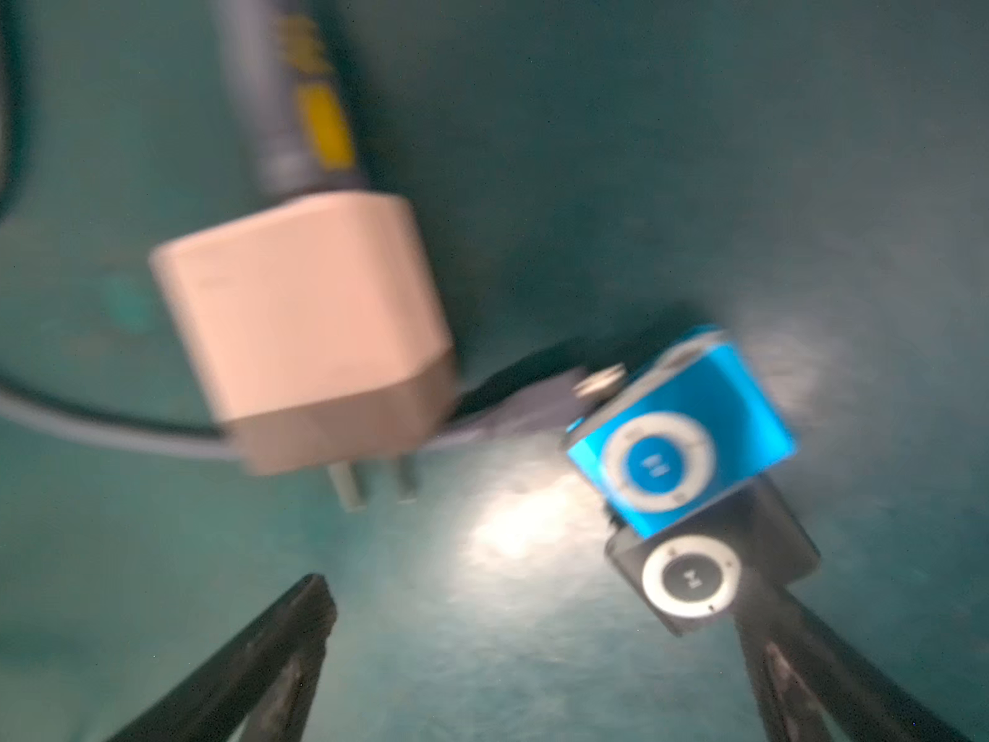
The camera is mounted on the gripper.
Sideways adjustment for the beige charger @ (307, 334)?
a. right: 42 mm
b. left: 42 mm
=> b. left: 42 mm
